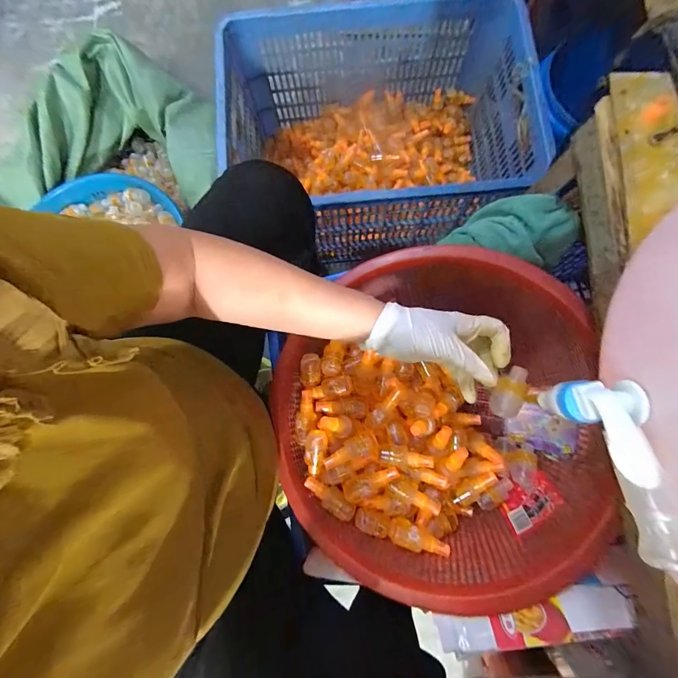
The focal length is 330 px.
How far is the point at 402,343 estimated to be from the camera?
0.322m

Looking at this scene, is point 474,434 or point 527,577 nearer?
point 527,577

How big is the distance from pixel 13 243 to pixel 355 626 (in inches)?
24.94

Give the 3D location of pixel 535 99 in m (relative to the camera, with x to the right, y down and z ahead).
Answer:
(0.374, -0.457, 0.604)

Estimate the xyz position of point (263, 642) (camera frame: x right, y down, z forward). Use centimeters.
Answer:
(-11.3, 45.9, 50.8)

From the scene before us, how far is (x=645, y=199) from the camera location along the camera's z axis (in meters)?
0.282

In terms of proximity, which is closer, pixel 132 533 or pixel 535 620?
pixel 132 533

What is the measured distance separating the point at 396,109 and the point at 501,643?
105.2 cm

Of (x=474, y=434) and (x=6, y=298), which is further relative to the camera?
(x=474, y=434)

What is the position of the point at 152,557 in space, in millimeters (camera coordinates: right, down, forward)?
(-119, 139, 213)

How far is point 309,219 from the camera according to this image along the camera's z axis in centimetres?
47.6

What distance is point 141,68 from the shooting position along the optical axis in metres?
0.799

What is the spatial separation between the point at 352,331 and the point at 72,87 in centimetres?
100.4

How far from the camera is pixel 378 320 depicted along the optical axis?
0.331 metres

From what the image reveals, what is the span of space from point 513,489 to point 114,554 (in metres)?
0.480

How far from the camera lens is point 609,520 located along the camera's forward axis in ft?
1.079

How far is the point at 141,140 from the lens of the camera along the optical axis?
875 mm

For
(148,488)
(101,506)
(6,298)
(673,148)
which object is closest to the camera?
(6,298)

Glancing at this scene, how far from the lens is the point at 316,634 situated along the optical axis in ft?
1.681

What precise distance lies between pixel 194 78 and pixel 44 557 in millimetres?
1480

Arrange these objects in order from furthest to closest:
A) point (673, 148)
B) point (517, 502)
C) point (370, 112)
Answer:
point (370, 112) > point (517, 502) > point (673, 148)

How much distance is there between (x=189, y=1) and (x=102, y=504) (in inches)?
56.72

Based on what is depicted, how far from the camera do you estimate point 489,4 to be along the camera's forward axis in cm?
63.0
